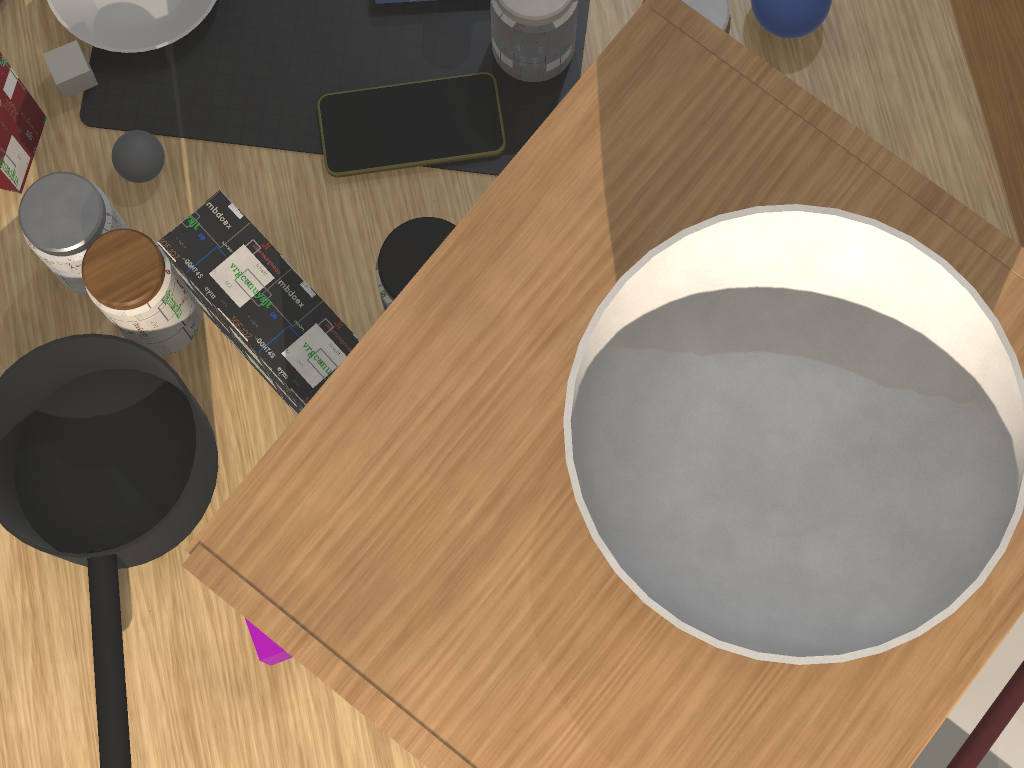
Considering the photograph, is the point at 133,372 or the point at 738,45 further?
the point at 133,372

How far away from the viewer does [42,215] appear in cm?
130.3

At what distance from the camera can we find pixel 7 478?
135.8 cm

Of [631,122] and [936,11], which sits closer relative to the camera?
[631,122]

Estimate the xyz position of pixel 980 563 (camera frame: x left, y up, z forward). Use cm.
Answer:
(-18.7, -7.2, 69.3)

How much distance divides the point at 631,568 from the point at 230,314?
22.67 inches

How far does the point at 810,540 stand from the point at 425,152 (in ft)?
2.51

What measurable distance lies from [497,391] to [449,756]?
157mm

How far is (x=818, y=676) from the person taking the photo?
728mm

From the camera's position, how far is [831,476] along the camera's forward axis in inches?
29.26

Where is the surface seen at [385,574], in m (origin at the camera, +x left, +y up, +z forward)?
(0.054, -0.081, 0.738)

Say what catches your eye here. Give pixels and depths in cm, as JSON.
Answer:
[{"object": "ball", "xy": [138, 156], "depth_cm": 139.6}, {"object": "jar", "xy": [66, 222], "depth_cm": 130.2}]

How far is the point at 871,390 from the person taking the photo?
750 mm

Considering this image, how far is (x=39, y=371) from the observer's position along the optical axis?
52.76 inches

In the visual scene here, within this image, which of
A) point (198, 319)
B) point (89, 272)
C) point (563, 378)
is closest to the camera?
point (563, 378)

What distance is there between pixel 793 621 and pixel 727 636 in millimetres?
35

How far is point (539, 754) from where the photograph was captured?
0.72 m

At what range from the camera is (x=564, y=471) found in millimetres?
748
